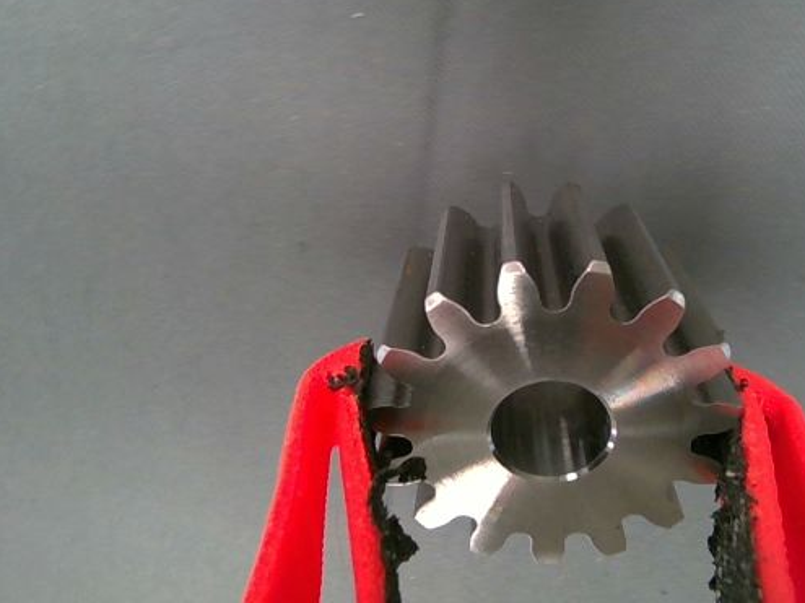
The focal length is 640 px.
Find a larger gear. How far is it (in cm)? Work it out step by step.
Position in the image: (550, 392)
Edge pixels: (474, 221), (626, 547)
Size in the image = √((626 - 474)² + (547 - 221)²) = 360 px
True size ≈ 5.2 cm
Depth = focal length · true size / size in the image = 640 · 5.2 / 360 = 9.2 cm
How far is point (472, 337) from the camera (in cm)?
7.7
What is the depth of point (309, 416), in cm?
7.6
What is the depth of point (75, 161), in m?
0.154
